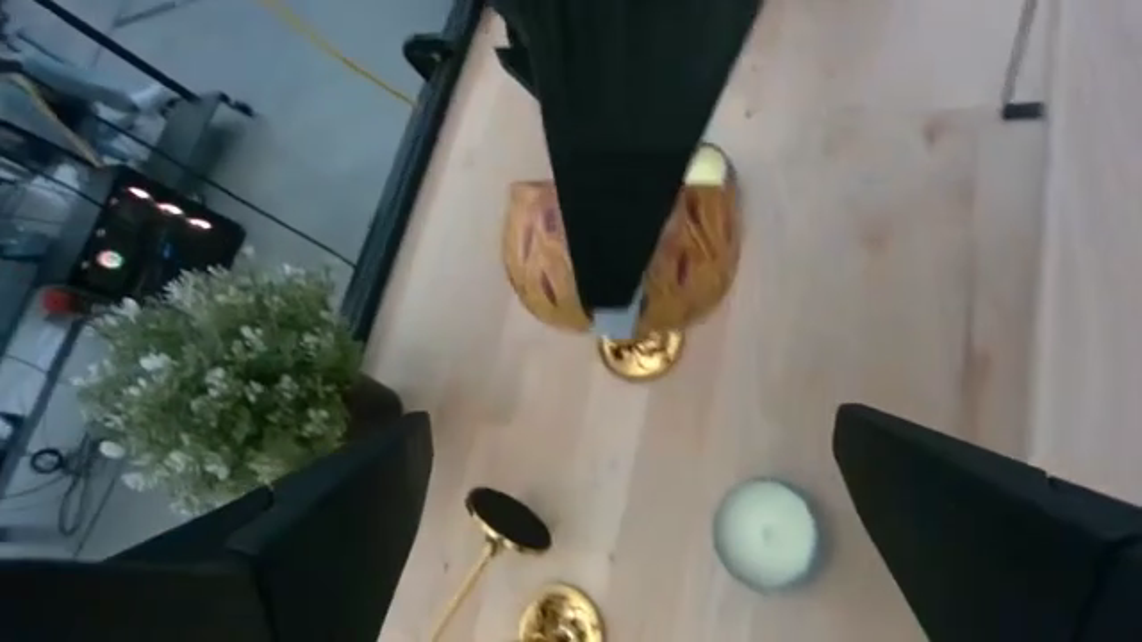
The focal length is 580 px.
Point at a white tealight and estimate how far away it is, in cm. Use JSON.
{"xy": [768, 532], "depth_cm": 32.3}
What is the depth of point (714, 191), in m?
0.131
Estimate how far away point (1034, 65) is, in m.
0.372
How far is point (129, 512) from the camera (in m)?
2.208
